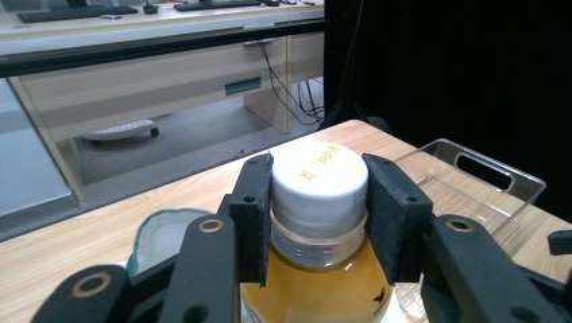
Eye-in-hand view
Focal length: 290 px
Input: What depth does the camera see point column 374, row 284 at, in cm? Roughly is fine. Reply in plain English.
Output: Along the camera's viewing axis, point column 374, row 284 is 8cm out.
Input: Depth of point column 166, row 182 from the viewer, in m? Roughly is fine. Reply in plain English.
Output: Measured from the camera, point column 166, row 182 is 1.50m away.
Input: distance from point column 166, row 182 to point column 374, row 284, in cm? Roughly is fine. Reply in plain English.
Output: The actual distance between point column 166, row 182 and point column 374, row 284 is close to 156cm.
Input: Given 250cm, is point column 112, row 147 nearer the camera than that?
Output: yep
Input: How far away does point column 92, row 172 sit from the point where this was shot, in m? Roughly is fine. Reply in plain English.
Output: The estimated depth of point column 92, row 172 from the camera is 1.56m.
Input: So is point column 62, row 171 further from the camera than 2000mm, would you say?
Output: nope
